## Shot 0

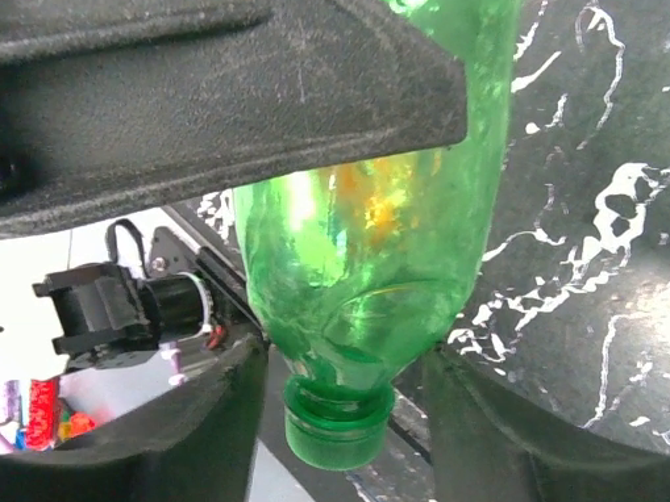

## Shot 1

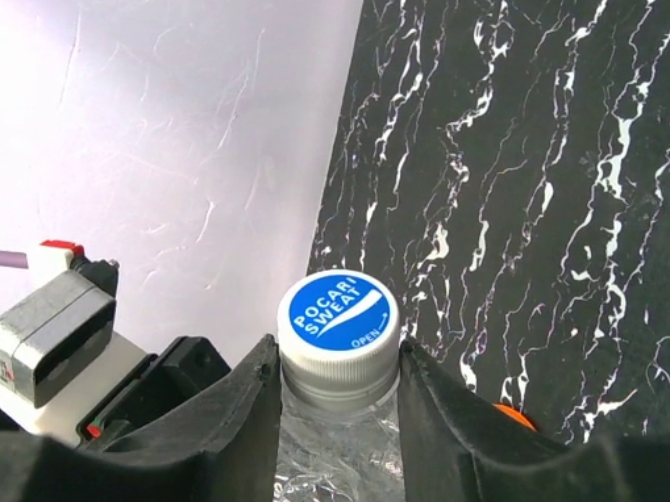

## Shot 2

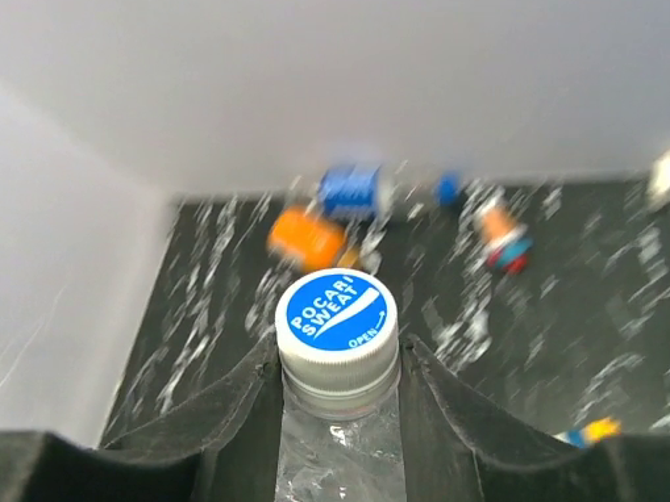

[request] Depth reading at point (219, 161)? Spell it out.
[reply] seventy-five centimetres
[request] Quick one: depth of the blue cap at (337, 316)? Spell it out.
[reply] thirteen centimetres
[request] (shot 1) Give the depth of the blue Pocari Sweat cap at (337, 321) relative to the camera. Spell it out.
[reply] thirteen centimetres
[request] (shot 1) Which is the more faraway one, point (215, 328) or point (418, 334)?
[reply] point (215, 328)
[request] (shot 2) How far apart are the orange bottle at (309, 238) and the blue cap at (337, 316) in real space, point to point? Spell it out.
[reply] fifty-one centimetres
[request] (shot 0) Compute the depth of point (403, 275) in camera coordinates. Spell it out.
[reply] eleven centimetres
